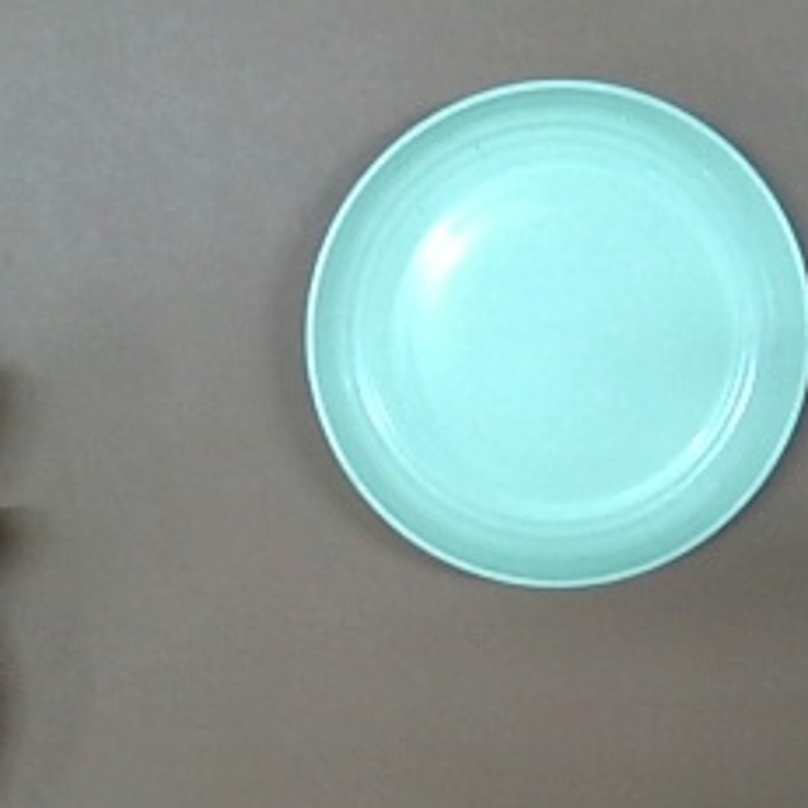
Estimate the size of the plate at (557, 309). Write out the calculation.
Physical size ≈ 19.9 cm
Edge pixels: (380, 513), (739, 154)
Size in the image = √((739 - 380)² + (513 - 154)²) = 508 px
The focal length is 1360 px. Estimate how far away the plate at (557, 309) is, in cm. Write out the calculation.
Distance = focal length · physical size / size in the image = 1360 · 19.9 / 508 = 53.3 cm
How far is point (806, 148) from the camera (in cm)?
54.1
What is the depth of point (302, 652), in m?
0.581
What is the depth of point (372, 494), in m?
0.543
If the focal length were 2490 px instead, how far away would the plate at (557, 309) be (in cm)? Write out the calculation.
Distance = focal length · physical size / size in the image = 2490 · 19.9 / 508 = 97.5 cm
